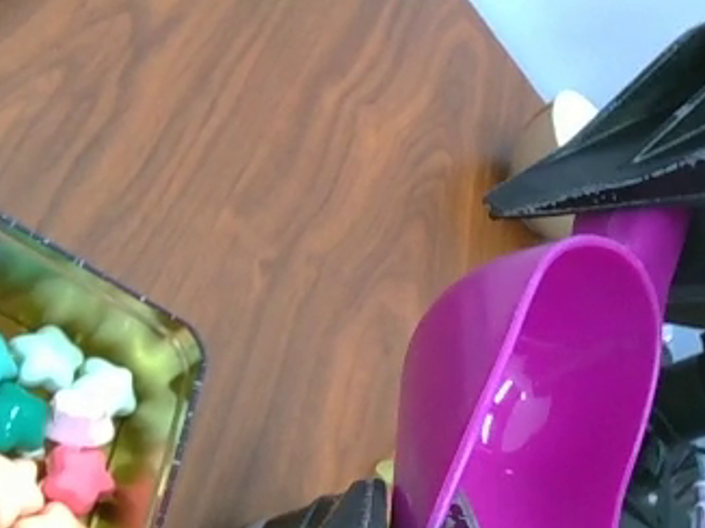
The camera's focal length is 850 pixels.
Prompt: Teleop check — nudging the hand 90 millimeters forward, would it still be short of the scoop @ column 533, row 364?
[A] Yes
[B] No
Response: B

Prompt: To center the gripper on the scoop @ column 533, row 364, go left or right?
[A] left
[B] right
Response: B

